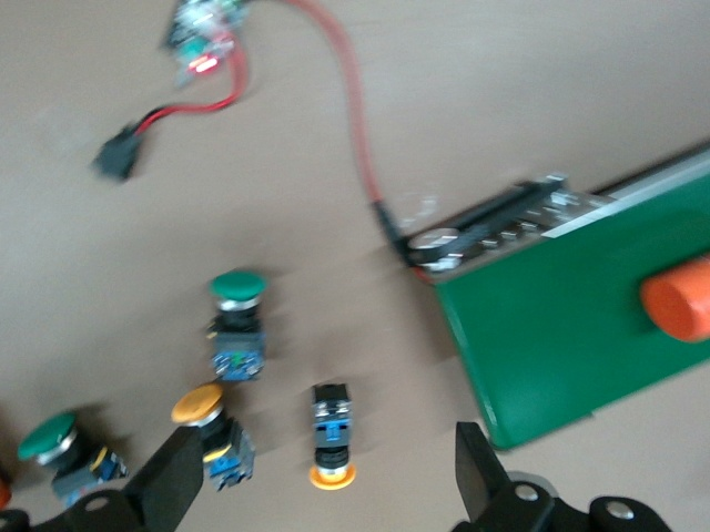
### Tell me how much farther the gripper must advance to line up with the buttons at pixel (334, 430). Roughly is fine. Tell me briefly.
Around 7 inches to go.

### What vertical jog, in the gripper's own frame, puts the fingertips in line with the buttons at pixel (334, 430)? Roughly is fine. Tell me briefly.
Move 3 inches down.

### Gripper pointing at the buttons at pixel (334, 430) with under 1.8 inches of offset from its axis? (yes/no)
no

